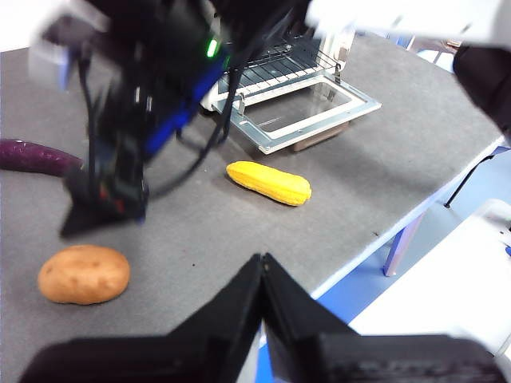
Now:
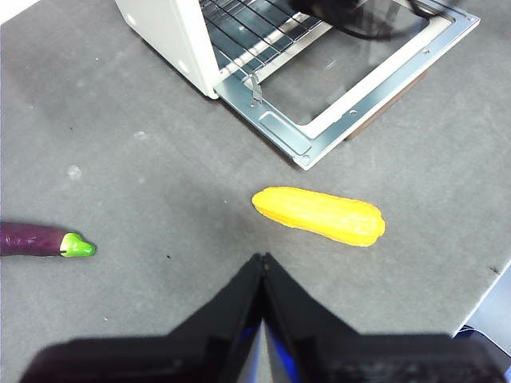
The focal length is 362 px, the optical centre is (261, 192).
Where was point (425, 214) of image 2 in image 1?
[337, 199]
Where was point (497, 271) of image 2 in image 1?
[377, 235]
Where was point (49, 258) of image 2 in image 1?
[64, 179]
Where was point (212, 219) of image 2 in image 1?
[194, 178]
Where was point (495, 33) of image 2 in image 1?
[392, 120]
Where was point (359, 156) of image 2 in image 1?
[300, 163]
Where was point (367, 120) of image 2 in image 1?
[308, 142]
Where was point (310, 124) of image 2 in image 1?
[273, 132]
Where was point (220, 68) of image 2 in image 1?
[220, 92]
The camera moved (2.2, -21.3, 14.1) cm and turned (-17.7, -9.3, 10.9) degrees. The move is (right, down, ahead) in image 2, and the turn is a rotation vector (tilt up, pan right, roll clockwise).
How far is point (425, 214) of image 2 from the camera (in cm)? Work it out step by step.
Same point in image 1: (337, 199)
Lens distortion: small
With the camera's turn undone = (337, 199) rotated by (17.7, 9.3, -10.9) degrees = (395, 59)
Parallax in y = 59 - 214 = -155 px
Pixels from centre = 59 - 192 = -133 px
Depth = (focal length * move down - pixels from centre * move ahead) / parallax = (362 * (-21.3) - (-133) * 14.1) / (-155) = (-7710.6 - (-1875.3)) / (-155) = -5835.3 / (-155) = 37.6 cm
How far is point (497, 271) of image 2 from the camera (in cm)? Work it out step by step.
Same point in image 1: (377, 235)
Lens distortion: small
With the camera's turn undone = (377, 235) rotated by (17.7, 9.3, -10.9) degrees = (445, 90)
Parallax in y = 90 - 271 = -181 px
Pixels from centre = 90 - 192 = -102 px
Depth = (focal length * move down - pixels from centre * move ahead) / parallax = (362 * (-21.3) - (-102) * 14.1) / (-181) = (-7710.6 - (-1438.2)) / (-181) = -6272.4 / (-181) = 34.7 cm
